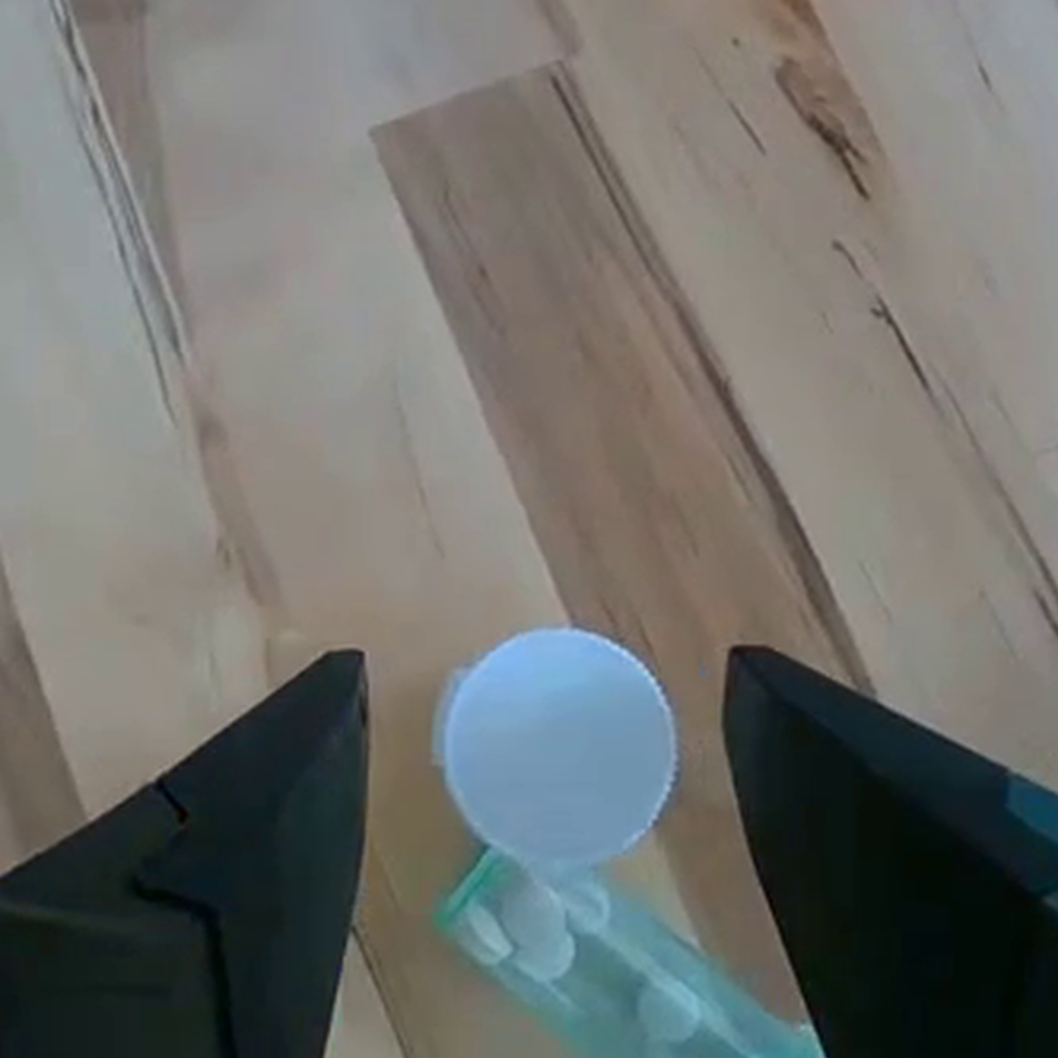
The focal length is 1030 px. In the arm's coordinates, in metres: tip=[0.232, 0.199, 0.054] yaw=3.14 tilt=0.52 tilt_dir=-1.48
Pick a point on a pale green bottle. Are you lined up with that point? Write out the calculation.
Pale green bottle: at (649, 983)
Going straight down, the gripper lands at: (559, 690)
Error right in the picture ≈ 0.017 m
Error up in the picture ≈ -0.047 m
Picture right, in the arm's axes = (cos(yaw), sin(yaw)) = (cos(3.14), sin(3.14)) = (-1.000, 0.002)
Picture up, in the arm's axes = (-sin(yaw), cos(yaw)) = (-0.002, -1.000)
Move = error right · picture right + error up · picture up = 0.017 · (-1.000, 0.002) + (-0.047) · (-0.002, -1.000) = (-0.017, 0.047) m
Target = tip + move = (0.232, 0.199) + (-0.017, 0.047) = (0.215, 0.246) m
Length of the move = √((-0.017)² + 0.047²) = 0.050 m
Lined up (within 0.02 m)? 0.050 ≥ 0.02, so no
